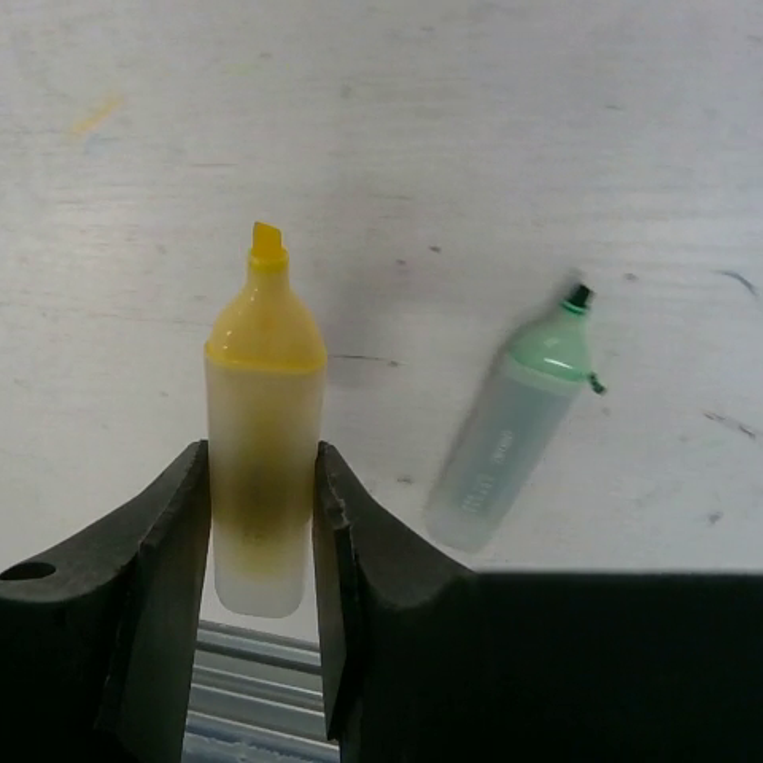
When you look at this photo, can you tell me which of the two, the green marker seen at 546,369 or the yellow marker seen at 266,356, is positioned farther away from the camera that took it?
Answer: the green marker
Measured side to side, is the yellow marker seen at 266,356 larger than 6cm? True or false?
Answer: false
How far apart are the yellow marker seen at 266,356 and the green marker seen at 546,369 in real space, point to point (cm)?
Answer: 10.1cm
